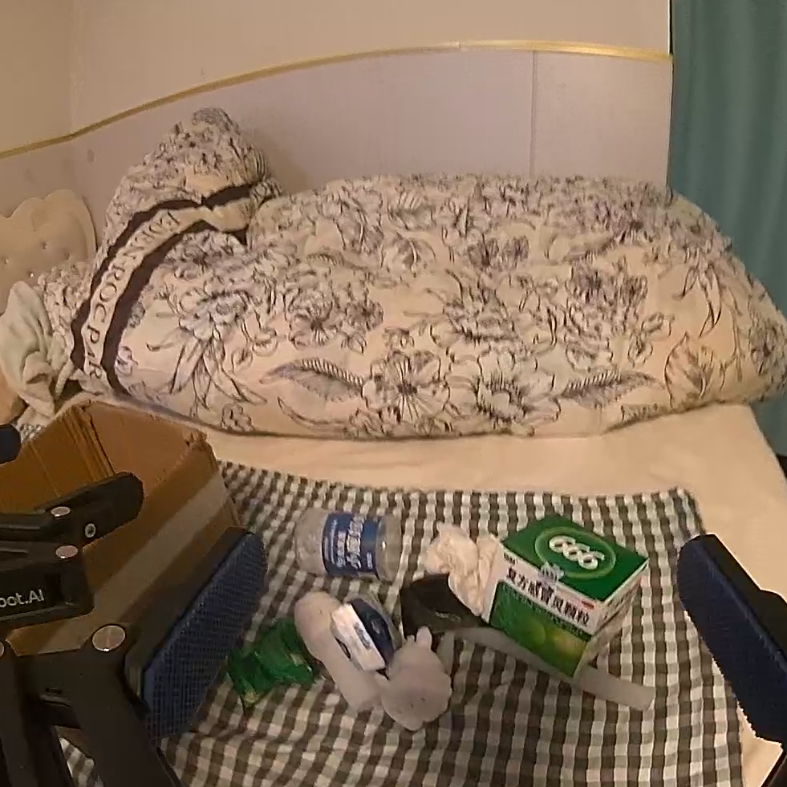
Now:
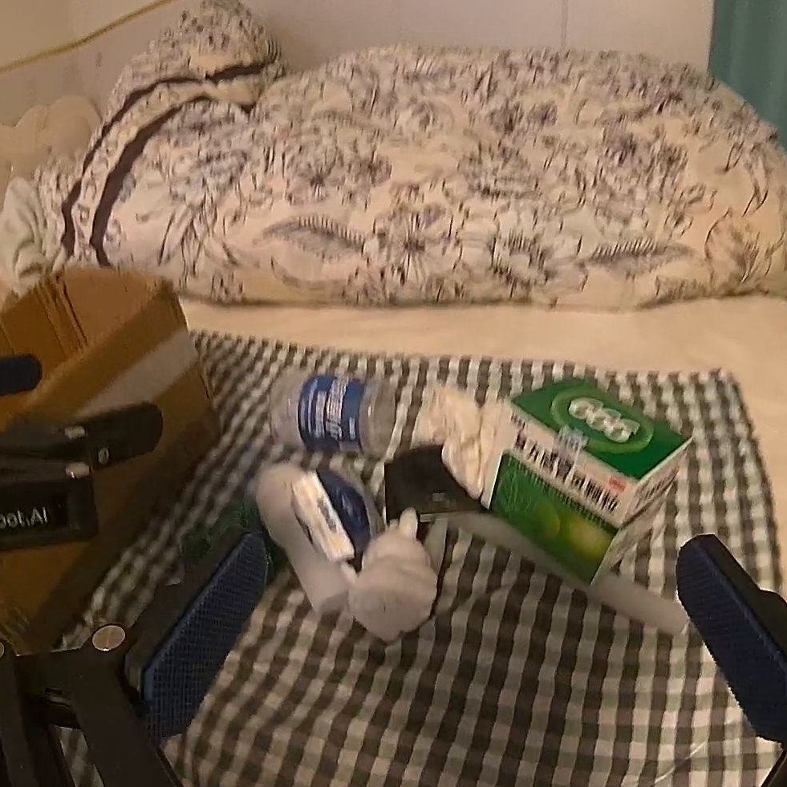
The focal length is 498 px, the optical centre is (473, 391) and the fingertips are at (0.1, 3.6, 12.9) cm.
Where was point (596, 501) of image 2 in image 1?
[573, 617]
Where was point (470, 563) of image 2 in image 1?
[475, 666]
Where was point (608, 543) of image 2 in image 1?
[585, 646]
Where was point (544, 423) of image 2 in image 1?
[529, 562]
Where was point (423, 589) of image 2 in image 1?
[440, 688]
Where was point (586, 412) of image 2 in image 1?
[563, 547]
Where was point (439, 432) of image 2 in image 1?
[444, 565]
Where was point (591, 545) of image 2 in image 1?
[571, 648]
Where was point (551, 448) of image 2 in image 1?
[536, 579]
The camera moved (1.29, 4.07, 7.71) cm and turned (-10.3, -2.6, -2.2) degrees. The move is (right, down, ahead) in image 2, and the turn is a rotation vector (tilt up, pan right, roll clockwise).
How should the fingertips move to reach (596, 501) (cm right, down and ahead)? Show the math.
Match in image 1: (573, 617)
Lens distortion: too large to triangulate
Estimated depth: about 24.6 cm
Right of the camera: about 6.3 cm
Down from the camera: about 5.6 cm
From the fingertips = (right, down, depth) - fingertips = (6.3, 5.6, 24.6) - (0.1, 3.6, 12.9) = (6.2, 2.0, 11.7) cm
Is that point where the fingertips would close? no
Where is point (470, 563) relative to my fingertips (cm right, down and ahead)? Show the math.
Match in image 1: (475, 666)
Lens distortion: too large to triangulate
Estimated depth: about 30.8 cm
Right of the camera: about -0.2 cm
Down from the camera: about 11.1 cm
From the fingertips = (right, down, depth) - fingertips = (-0.2, 11.1, 30.8) - (0.1, 3.6, 12.9) = (-0.3, 7.5, 17.9) cm
Is that point where the fingertips would close? no
